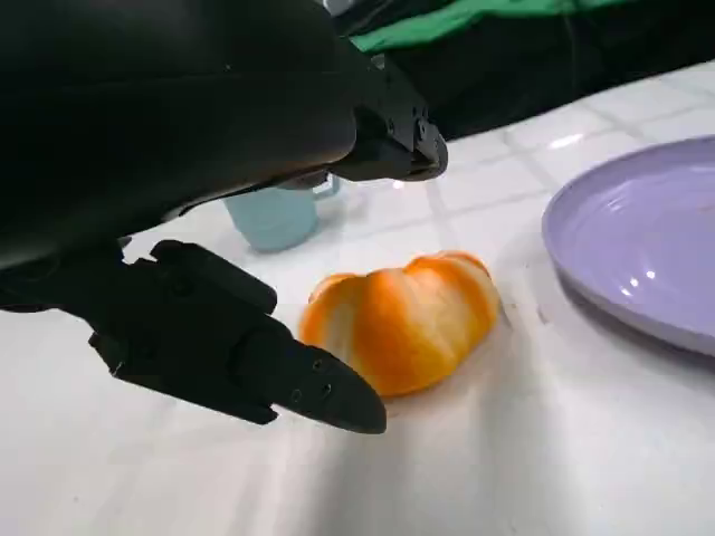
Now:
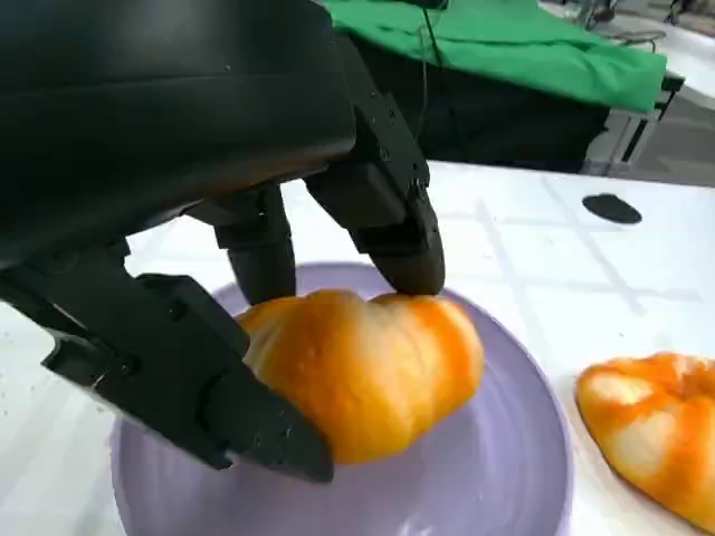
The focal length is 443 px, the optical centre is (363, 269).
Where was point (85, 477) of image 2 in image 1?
[553, 349]
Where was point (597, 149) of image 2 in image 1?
out of view
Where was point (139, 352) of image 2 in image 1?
on the gripper
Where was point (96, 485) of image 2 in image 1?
[568, 351]
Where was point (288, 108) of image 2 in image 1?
on the gripper
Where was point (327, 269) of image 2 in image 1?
[639, 158]
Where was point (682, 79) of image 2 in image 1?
out of view
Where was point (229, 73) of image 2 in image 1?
on the gripper
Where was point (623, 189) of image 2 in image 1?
out of view
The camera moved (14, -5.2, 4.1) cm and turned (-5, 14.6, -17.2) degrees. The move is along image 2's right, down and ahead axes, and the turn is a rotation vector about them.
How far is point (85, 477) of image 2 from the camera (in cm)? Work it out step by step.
Same point in image 1: (553, 349)
Lens distortion: small
Without the rotation = (553, 349) rotated by (5, -14.6, 17.2) degrees = (406, 338)
Disparity in x = 406 - 85 = 321 px
Pixels from centre = 406 - 363 = 43 px
Depth = (focal length × move right - pixels from centre × move ahead) / disparity = (443 × 14 - 43 × 4.1) / 321 = (6202 - 176.3) / 321 = 6025.7 / 321 = 18.8 cm
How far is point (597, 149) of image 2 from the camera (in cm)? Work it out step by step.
Same point in image 1: out of view, so can't triangulate
Depth ≈ 66.1 cm
